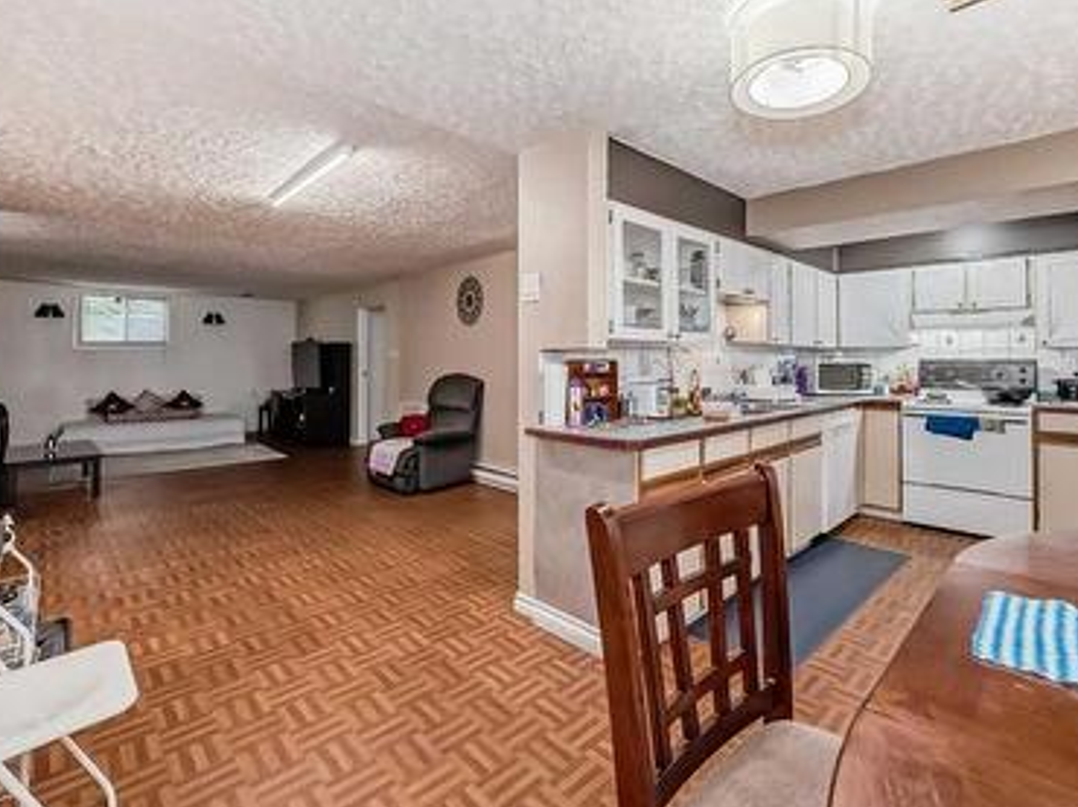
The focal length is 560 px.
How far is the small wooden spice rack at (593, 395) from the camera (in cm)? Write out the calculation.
Endpoints: (592, 357), (592, 425)
Actual size ≈ 34.9 cm
Apparent size = 425 - 357 = 68 px
Distance from the camera = focal length * actual size / apparent size = 560 * 34.9 / 68 = 287.4 cm
